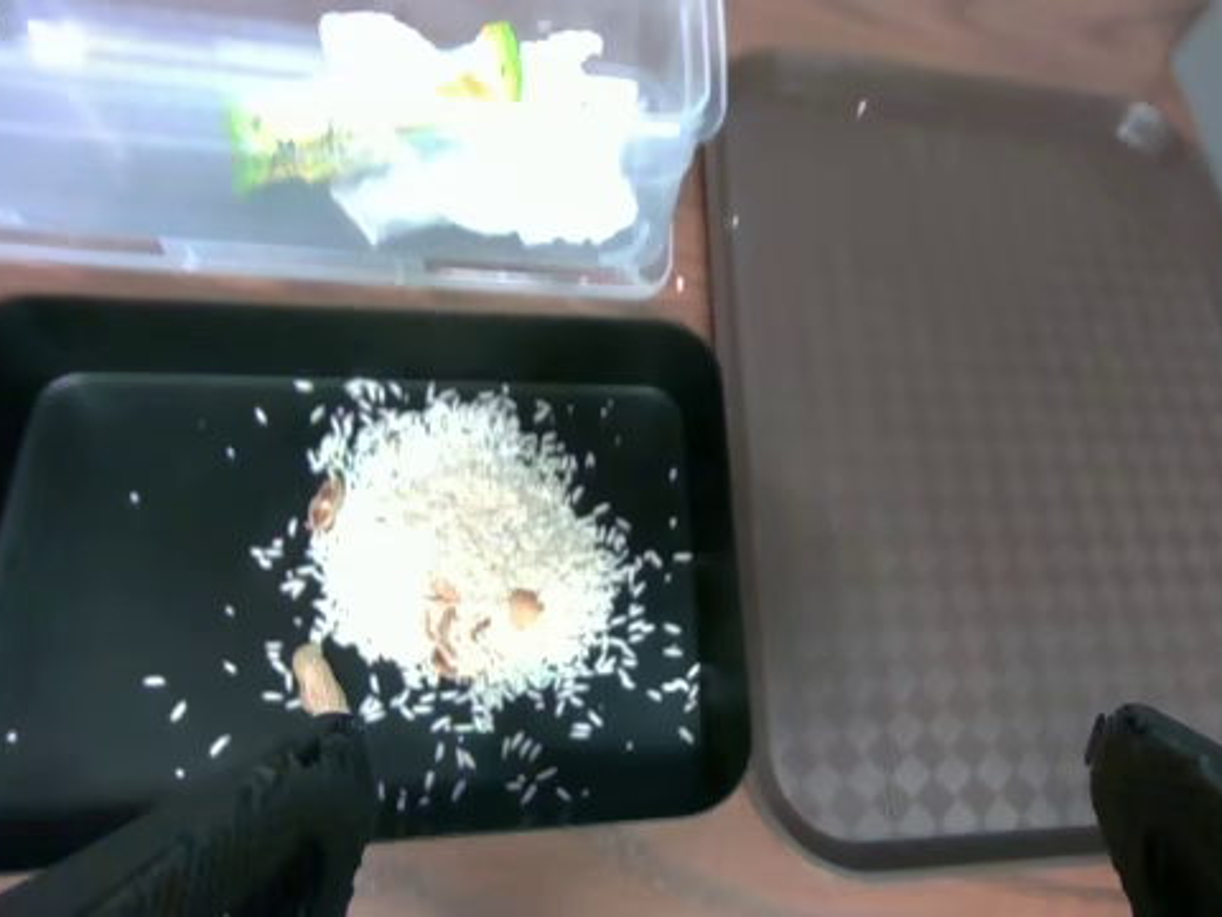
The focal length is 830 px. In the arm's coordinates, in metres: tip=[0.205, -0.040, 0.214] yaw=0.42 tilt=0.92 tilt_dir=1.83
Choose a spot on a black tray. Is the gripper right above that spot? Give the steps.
Black tray: at (90, 398)
Going straight down, the gripper lands at: (588, 820)
Error right in the picture ≈ -0.203 m
Error up in the picture ≈ 0.144 m
Picture right, in the arm's axes = (cos(yaw), sin(yaw)) = (cos(0.42), sin(0.42)) = (0.913, 0.408)
Picture up, in the arm's axes = (-sin(yaw), cos(yaw)) = (-0.408, 0.913)
Move = error right × picture right + error up × picture up = -0.203 × (0.913, 0.408) + 0.144 × (-0.408, 0.913) = (-0.244, 0.049) m
New position = tip + move = (0.205, -0.040) + (-0.244, 0.049) = (-0.039, 0.009) m
Distance to move = √((-0.244)² + 0.049²) = 0.249 m
Lined up (within 0.02 m)? 0.249 ≥ 0.02, so no
